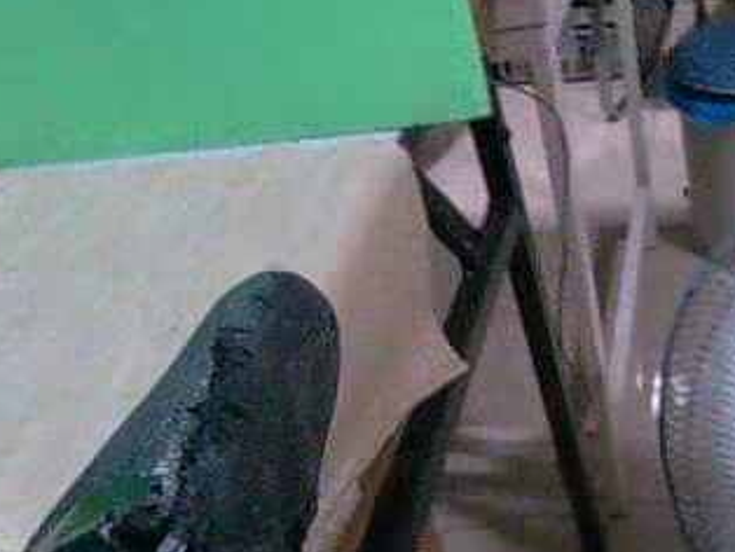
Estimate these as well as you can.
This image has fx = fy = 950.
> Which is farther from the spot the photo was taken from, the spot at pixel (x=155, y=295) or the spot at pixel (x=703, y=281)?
The spot at pixel (x=703, y=281)
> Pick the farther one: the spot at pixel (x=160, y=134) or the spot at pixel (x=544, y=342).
The spot at pixel (x=544, y=342)
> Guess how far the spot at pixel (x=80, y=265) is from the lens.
37.9 cm
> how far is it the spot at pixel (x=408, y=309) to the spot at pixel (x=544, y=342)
42.9 cm
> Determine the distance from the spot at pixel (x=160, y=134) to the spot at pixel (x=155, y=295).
13.0 cm
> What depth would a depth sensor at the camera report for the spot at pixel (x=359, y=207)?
38.3 cm
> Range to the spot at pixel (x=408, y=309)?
41.7 cm
